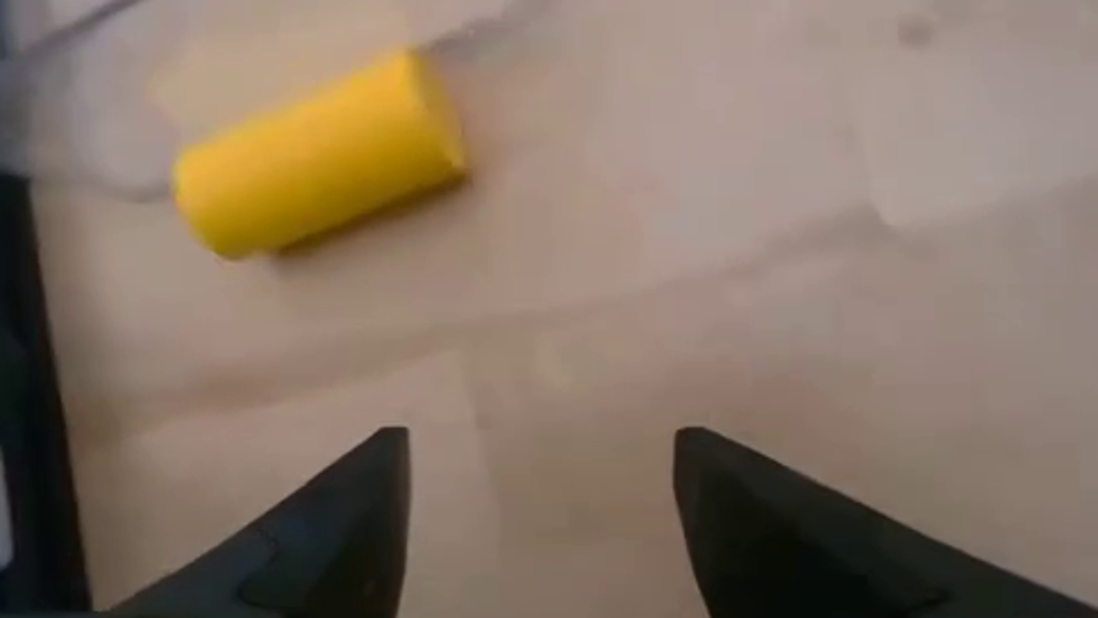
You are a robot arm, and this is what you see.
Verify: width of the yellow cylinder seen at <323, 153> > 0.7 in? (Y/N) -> Y
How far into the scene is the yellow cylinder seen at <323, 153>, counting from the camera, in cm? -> around 15.7 cm
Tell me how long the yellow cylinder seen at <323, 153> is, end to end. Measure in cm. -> around 6.4 cm
